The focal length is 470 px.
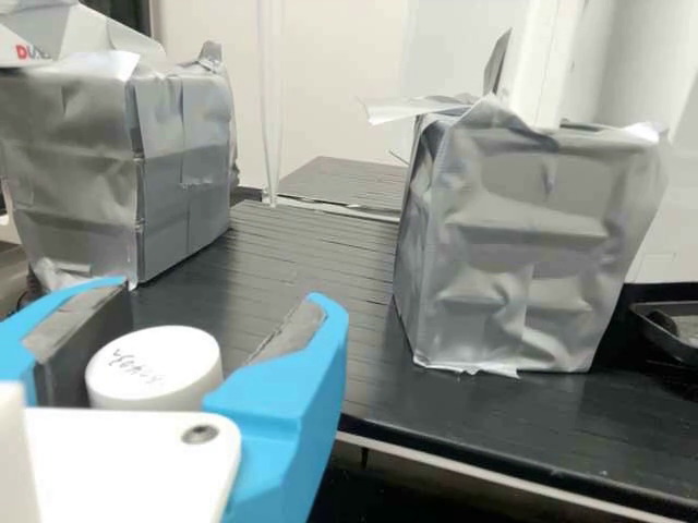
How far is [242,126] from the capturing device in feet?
3.750

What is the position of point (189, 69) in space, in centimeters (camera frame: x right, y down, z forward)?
(-11.6, -13.6, 33.9)

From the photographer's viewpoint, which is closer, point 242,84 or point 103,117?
point 103,117

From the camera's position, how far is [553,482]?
17.4 centimetres

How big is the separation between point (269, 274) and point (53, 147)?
0.445ft

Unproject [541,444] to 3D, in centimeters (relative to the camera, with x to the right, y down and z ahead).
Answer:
(7.3, 7.1, 18.6)

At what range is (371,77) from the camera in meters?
1.035

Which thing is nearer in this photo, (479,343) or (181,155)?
(479,343)

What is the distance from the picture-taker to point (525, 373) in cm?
23.0

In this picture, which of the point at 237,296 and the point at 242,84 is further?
the point at 242,84

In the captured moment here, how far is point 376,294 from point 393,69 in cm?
84.5

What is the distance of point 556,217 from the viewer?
0.662 ft

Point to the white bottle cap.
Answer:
(153, 365)

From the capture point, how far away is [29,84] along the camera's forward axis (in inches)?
9.60

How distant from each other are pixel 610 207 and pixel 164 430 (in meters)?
0.194

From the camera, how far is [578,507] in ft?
0.571

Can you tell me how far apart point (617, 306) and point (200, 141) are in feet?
0.833

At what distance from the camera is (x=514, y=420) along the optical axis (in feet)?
0.646
